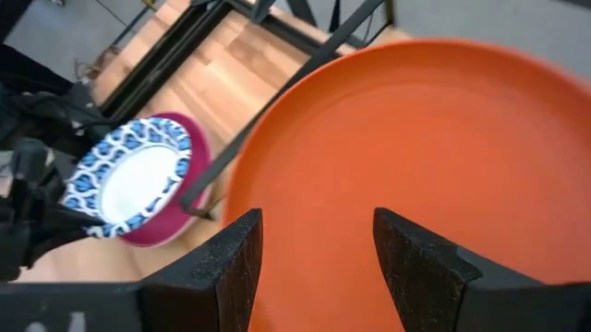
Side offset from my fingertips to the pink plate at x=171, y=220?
Left: 16.1 cm.
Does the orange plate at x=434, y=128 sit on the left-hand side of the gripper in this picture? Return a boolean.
False
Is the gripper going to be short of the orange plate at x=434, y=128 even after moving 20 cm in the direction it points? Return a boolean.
False
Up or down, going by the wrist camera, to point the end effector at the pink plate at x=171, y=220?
Down.
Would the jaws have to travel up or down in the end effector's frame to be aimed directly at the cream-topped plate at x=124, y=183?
Down.
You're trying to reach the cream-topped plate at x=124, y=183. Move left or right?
Left.
